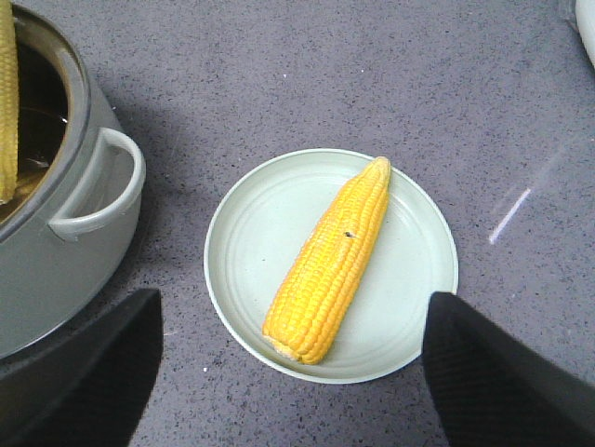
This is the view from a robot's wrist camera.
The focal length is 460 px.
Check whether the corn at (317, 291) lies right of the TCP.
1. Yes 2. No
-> 1
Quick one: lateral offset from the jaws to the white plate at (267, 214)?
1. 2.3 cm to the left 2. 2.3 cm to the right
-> 1
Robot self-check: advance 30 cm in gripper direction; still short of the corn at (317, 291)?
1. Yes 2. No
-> 2
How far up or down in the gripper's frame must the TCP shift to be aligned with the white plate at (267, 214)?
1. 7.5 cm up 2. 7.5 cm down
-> 2
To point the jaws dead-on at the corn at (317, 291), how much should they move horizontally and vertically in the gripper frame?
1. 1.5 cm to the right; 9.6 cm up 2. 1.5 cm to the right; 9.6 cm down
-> 2
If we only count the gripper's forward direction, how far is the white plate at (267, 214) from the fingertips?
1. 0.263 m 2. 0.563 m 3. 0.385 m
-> 1
